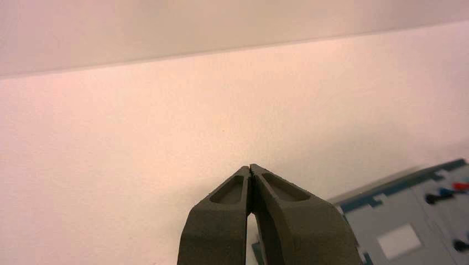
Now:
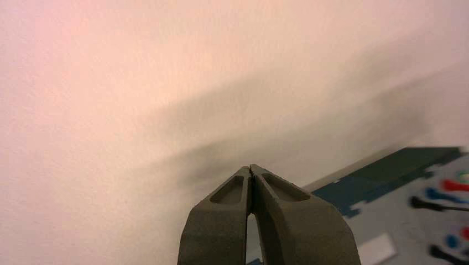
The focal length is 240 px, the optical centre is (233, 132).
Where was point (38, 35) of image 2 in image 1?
[167, 103]
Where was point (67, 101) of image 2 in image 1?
[177, 148]
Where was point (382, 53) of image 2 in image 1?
[422, 141]
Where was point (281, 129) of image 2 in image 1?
[339, 191]
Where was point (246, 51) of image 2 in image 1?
[310, 128]
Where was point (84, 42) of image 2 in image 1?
[196, 110]
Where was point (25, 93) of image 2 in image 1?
[150, 140]
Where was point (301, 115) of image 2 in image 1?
[356, 182]
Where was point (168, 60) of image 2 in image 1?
[252, 128]
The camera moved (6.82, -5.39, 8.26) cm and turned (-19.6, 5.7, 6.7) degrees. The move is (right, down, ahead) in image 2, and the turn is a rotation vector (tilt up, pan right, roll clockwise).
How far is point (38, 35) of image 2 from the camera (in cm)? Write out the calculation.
Match in image 1: (167, 103)
Lens distortion: small
With the camera's turn undone = (167, 103) rotated by (19.6, -5.7, -6.7) degrees = (123, 21)
Shift in x = 123 - 38 = 85 px
Pixels from centre = 123 - 233 = -110 px
Depth = (focal length * move right - pixels from centre * move ahead) / shift = (240 * 6.82 - (-110) * 8.26) / 85 = (1636.8 - (-908.6)) / 85 = 2545.4 / 85 = 29.9 cm
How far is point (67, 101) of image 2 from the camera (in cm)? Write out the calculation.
Match in image 1: (177, 148)
Lens distortion: small
With the camera's turn undone = (177, 148) rotated by (19.6, -5.7, -6.7) degrees = (146, 72)
Shift in x = 146 - 67 = 79 px
Pixels from centre = 146 - 233 = -87 px
Depth = (focal length * move right - pixels from centre * move ahead) / shift = (240 * 6.82 - (-87) * 8.26) / 79 = (1636.8 - (-718.62)) / 79 = 2355.42 / 79 = 29.8 cm
